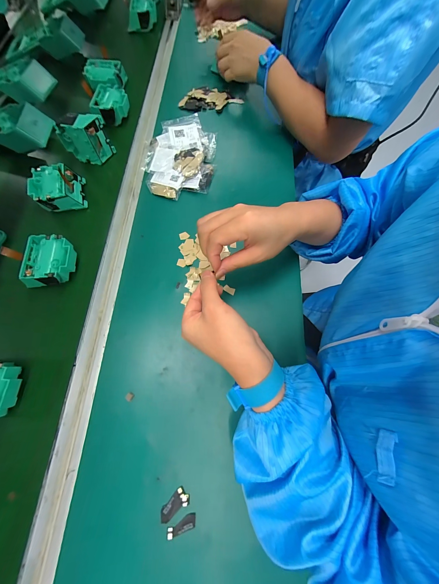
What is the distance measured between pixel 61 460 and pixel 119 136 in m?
0.604

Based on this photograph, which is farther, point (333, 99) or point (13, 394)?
point (333, 99)

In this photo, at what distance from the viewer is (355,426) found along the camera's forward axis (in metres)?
0.216

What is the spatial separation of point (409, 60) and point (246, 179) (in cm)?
29.3

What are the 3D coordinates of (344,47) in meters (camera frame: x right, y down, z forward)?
(0.179, -0.352, 0.315)

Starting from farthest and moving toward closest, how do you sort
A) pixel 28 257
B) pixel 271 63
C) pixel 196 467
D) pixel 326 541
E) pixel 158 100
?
pixel 158 100 > pixel 271 63 > pixel 28 257 > pixel 196 467 > pixel 326 541

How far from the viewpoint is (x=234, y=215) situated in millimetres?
248

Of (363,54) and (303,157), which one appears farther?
(303,157)

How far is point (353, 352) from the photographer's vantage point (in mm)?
212

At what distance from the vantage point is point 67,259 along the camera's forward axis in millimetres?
345

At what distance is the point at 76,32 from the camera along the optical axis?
52.3 cm

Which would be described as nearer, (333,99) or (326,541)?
(326,541)

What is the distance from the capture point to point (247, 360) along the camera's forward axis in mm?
216

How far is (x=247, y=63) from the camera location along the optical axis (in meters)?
0.454

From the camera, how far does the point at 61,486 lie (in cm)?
27.5

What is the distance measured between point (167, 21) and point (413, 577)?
3.476 feet

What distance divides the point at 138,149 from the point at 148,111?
148mm

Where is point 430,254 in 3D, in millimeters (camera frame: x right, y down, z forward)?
(193, -34, 200)

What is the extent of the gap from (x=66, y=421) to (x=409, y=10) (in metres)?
0.681

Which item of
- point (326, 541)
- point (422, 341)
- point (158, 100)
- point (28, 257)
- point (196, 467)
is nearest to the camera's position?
point (422, 341)

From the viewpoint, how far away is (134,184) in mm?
431

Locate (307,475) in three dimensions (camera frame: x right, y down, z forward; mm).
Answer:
(80, 168, 201)

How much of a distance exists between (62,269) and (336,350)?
0.394m
